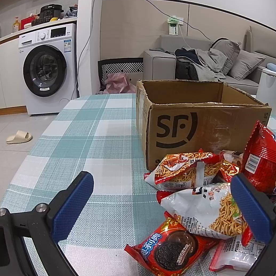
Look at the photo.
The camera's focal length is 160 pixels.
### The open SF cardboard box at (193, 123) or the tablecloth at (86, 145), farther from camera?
the tablecloth

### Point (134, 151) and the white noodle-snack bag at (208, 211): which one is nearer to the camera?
the white noodle-snack bag at (208, 211)

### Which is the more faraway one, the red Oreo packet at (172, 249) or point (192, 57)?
point (192, 57)

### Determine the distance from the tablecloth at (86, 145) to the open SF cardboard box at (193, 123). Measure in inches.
9.7 inches

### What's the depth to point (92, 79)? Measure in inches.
71.5 inches

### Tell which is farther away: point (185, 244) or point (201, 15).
point (201, 15)

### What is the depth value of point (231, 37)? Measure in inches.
78.2 inches

